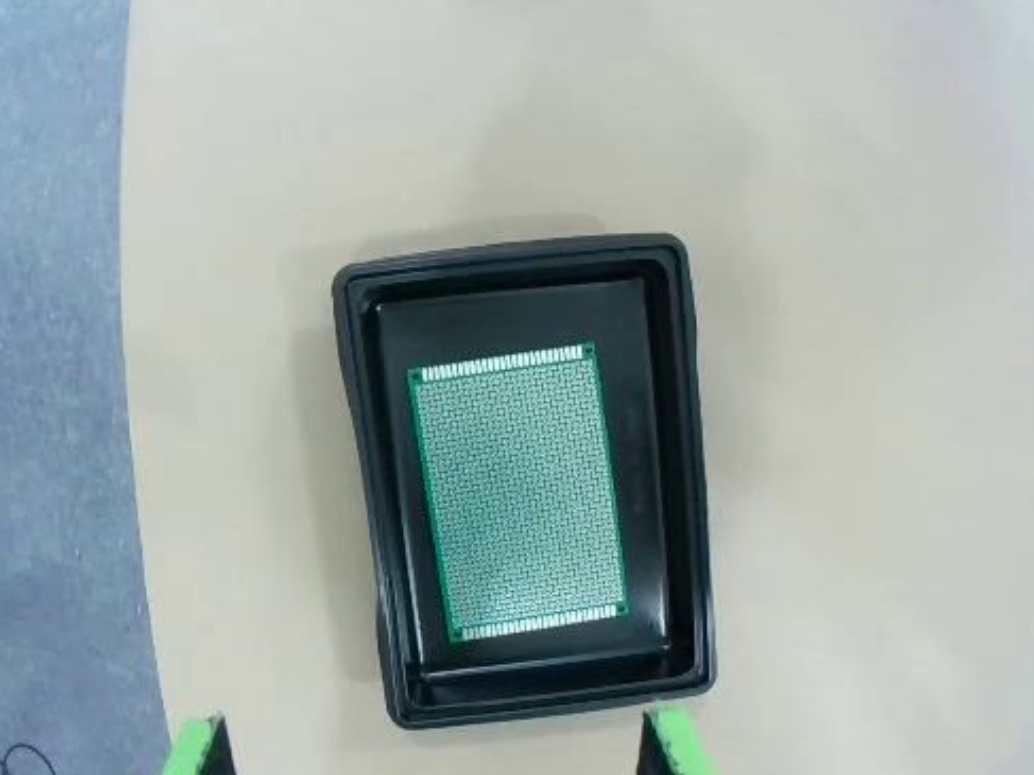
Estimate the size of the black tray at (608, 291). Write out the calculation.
Real size ≈ 19.1 cm
Edges: (505, 244), (563, 709)
Size in pixels = √((563 - 505)² + (709 - 244)²) = 469 px
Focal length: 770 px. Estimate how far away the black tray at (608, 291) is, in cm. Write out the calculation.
Depth = focal length · real size / size in pixels = 770 · 19.1 / 469 = 31.4 cm
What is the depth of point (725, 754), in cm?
34.2
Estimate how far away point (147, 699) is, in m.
1.255
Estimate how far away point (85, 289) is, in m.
1.156
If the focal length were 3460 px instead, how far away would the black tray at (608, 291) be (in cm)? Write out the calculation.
Depth = focal length · real size / size in pixels = 3460 · 19.1 / 469 = 140.9 cm
